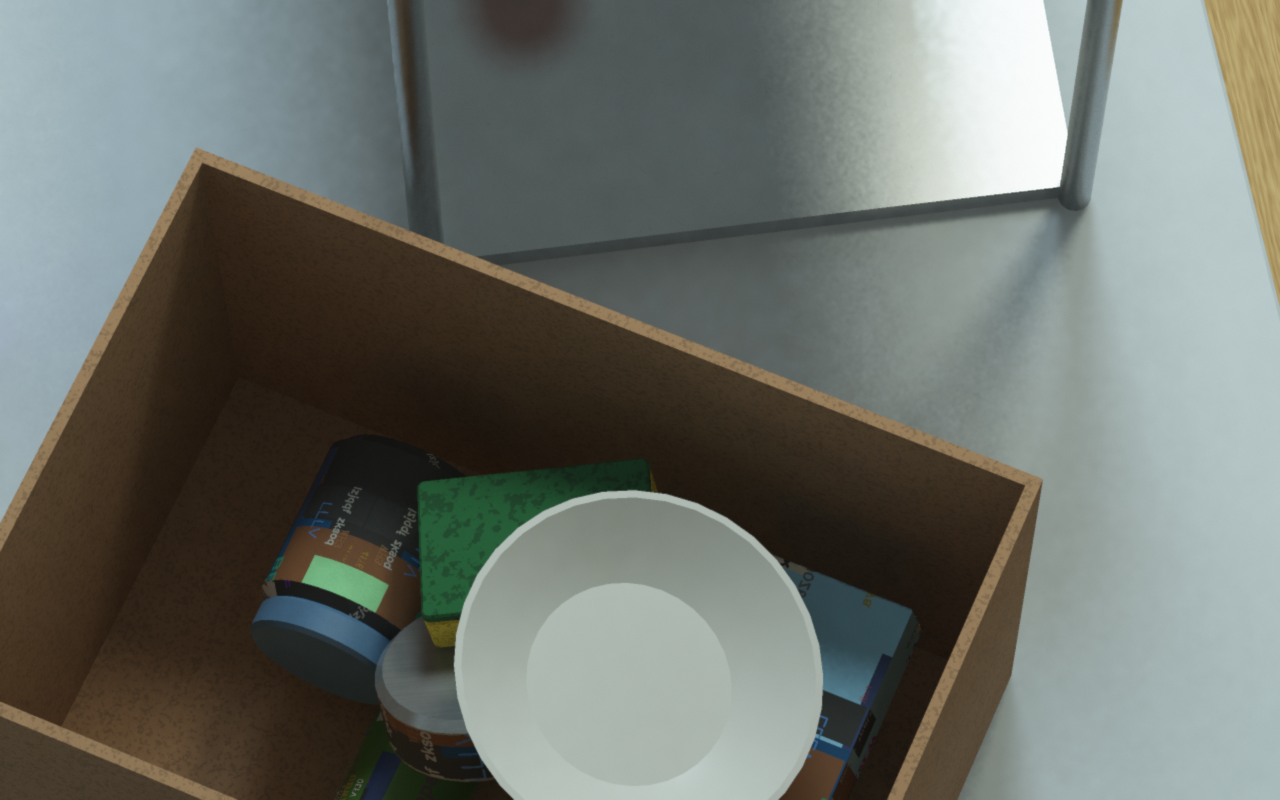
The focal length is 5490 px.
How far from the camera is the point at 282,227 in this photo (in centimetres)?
231.0

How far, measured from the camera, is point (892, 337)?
2493 millimetres

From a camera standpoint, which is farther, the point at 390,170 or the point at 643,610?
the point at 390,170

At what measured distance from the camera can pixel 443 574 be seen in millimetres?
2290

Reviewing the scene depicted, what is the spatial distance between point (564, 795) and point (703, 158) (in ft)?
1.324

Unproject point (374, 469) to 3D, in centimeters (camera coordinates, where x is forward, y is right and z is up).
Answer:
(234.6, -11.4, -3.0)

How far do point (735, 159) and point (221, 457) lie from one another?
0.274 metres

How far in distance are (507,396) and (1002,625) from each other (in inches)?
9.51

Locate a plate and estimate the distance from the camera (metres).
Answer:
(637, 657), 2.259 metres

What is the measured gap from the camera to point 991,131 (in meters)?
2.522

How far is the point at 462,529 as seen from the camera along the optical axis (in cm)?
229.9

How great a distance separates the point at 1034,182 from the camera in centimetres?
251.2

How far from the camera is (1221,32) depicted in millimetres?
3399

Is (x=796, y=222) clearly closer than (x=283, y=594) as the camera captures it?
No

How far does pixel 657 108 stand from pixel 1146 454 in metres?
0.278

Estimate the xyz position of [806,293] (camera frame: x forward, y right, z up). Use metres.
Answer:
(2.502, 0.076, 0.049)

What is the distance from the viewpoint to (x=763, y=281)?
8.219ft

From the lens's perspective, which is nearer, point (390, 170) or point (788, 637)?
point (788, 637)
